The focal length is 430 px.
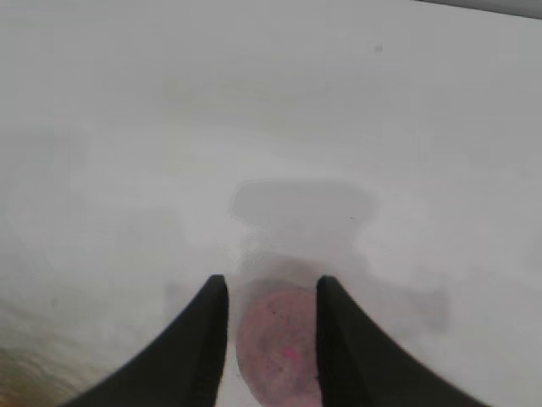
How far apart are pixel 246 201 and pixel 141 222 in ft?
0.232

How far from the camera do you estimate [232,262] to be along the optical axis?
11.03 inches

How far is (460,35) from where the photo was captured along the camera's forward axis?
29.7cm

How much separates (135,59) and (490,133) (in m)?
0.246

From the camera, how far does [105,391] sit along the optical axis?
0.068 meters

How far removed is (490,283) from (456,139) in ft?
0.301

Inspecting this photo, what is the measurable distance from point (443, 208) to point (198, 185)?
6.23 inches

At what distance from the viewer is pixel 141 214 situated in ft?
0.951

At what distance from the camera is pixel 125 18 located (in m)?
0.319

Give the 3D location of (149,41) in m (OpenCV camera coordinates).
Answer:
(-0.089, -0.109, 0.313)

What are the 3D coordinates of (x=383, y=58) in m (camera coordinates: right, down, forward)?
(0.074, -0.092, 0.296)

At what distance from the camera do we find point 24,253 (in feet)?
0.959

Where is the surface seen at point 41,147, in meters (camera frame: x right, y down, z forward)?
(-0.161, -0.033, 0.304)

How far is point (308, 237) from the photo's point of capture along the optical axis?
0.279 metres

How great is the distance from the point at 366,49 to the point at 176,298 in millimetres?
209

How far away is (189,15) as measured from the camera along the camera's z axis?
316mm

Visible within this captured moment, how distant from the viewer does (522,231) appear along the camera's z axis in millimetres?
270

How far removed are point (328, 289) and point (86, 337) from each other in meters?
0.225
